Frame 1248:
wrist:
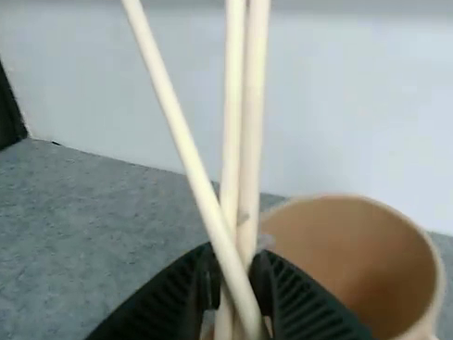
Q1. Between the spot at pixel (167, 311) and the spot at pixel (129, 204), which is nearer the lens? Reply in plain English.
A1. Depth-wise, of the spot at pixel (129, 204) and the spot at pixel (167, 311), the nearer is the spot at pixel (167, 311).

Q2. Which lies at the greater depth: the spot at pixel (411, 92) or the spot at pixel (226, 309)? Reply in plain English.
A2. Looking at the spot at pixel (411, 92) and the spot at pixel (226, 309), the one further back is the spot at pixel (411, 92).

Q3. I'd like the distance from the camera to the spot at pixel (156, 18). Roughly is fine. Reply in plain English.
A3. The spot at pixel (156, 18) appears at a camera distance of 45 centimeters.

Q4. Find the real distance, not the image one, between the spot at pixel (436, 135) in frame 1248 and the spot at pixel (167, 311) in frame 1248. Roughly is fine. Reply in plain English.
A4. Between the spot at pixel (436, 135) in frame 1248 and the spot at pixel (167, 311) in frame 1248, the distance is 33 centimeters.

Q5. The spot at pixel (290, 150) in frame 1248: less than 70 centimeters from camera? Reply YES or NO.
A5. YES

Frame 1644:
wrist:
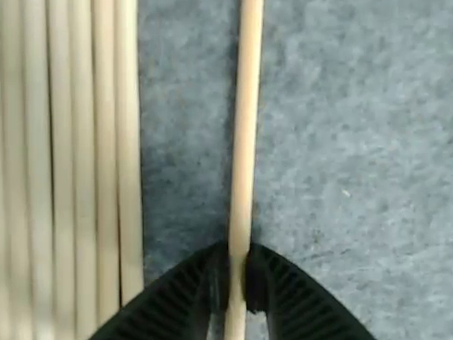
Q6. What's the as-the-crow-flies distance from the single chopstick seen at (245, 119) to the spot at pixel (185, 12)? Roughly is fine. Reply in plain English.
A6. The spot at pixel (185, 12) lies at a distance from the single chopstick seen at (245, 119) of about 4 centimeters.

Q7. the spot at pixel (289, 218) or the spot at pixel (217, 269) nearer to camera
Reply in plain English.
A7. The nearer to the camera, of the spot at pixel (289, 218) and the spot at pixel (217, 269), is the spot at pixel (217, 269).

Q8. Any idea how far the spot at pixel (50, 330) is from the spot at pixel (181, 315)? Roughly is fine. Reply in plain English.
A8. The estimated distance from the spot at pixel (181, 315) to the spot at pixel (50, 330) is 7 centimeters.

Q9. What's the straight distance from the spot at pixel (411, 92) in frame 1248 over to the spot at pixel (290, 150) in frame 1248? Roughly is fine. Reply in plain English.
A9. The 3D distance between the spot at pixel (411, 92) in frame 1248 and the spot at pixel (290, 150) in frame 1248 comes to 14 centimeters.

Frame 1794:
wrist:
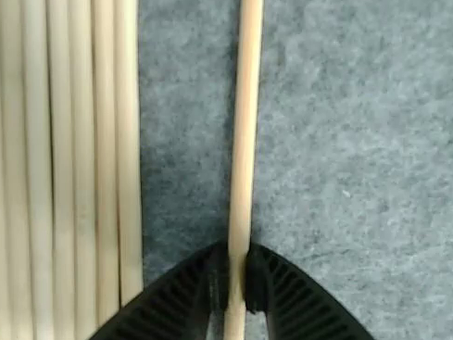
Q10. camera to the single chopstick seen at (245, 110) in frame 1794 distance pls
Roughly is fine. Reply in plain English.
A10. The camera sees the single chopstick seen at (245, 110) in frame 1794 at a depth of 13 centimeters.

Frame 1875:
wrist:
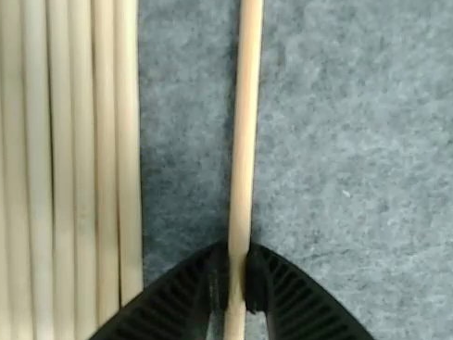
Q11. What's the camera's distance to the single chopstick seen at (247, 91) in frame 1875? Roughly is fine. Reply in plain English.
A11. From the lens, the single chopstick seen at (247, 91) in frame 1875 is about 13 centimeters away.

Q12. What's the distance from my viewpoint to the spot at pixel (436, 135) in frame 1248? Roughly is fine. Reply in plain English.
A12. In camera coordinates, the spot at pixel (436, 135) in frame 1248 has a depth of 35 centimeters.

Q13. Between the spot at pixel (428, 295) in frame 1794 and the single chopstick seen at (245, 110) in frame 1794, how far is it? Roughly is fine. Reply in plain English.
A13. From the single chopstick seen at (245, 110) in frame 1794 to the spot at pixel (428, 295) in frame 1794 it is 9 centimeters.

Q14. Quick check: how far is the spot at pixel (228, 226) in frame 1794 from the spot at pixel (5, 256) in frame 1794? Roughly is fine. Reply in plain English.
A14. In the real scene, the spot at pixel (228, 226) in frame 1794 and the spot at pixel (5, 256) in frame 1794 are separated by 8 centimeters, point to point.

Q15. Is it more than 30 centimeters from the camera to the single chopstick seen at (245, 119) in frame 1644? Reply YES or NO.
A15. NO

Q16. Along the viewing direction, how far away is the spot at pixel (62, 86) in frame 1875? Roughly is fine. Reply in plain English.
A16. The estimated depth of the spot at pixel (62, 86) in frame 1875 from the camera is 13 centimeters.

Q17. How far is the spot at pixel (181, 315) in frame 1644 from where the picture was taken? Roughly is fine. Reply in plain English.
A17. The distance from the camera to the spot at pixel (181, 315) in frame 1644 is 10 centimeters.

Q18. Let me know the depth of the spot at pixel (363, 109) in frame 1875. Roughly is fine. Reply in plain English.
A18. The spot at pixel (363, 109) in frame 1875 is at a depth of 14 centimeters.

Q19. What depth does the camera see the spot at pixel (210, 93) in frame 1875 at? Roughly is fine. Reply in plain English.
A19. Relative to the camera, the spot at pixel (210, 93) in frame 1875 sits at a depth of 14 centimeters.

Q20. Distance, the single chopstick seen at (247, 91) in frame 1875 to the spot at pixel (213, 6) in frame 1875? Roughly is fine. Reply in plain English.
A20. Between the single chopstick seen at (247, 91) in frame 1875 and the spot at pixel (213, 6) in frame 1875, the distance is 3 centimeters.

